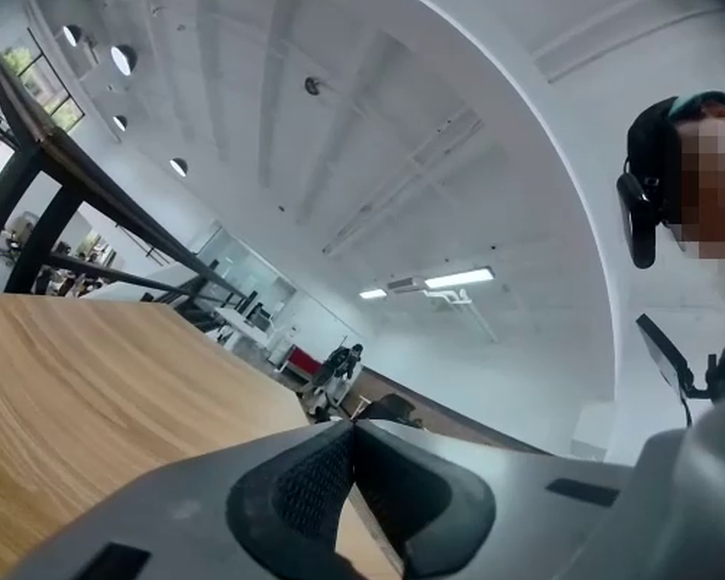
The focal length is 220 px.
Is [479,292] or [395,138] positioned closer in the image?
[395,138]

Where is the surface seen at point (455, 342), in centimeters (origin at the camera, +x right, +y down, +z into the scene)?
(172.4, 94.1, 384.4)

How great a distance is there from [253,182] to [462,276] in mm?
5500

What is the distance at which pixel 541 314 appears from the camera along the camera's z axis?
284.2 cm

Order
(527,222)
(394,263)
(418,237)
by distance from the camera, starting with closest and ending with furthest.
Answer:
1. (527,222)
2. (418,237)
3. (394,263)

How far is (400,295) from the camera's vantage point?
190.61 inches

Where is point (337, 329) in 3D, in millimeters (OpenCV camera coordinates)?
(-624, 993, 5489)

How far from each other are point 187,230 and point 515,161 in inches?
259.05

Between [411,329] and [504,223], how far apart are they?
10.395 feet

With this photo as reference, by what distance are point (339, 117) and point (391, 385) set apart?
465.6 cm

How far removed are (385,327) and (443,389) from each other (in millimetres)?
2629

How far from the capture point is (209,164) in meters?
4.609

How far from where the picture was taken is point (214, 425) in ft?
1.145

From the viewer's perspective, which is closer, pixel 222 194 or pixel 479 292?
pixel 479 292

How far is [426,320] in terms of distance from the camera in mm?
4800

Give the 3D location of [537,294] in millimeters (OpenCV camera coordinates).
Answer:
(2485, 11, 2694)

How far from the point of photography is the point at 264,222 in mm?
5371

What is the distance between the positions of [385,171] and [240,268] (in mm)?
4522

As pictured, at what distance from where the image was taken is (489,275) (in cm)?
242.1

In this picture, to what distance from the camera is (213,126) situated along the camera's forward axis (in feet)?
12.163

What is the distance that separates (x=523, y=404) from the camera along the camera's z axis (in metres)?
2.290

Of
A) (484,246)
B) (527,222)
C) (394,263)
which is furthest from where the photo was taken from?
(394,263)
